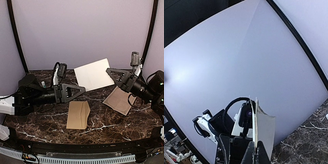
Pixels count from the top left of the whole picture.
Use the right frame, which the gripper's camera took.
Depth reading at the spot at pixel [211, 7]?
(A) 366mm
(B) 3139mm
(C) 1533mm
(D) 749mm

B

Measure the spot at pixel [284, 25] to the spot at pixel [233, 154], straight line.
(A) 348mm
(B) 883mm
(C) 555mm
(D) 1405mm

B

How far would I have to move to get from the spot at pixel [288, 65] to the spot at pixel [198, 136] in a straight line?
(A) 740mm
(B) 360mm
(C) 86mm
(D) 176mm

A

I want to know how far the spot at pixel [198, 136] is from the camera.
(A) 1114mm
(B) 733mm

B

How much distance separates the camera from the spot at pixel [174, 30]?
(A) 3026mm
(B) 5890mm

A

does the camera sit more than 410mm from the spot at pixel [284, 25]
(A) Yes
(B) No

A

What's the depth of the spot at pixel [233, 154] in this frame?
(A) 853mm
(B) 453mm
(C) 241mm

C

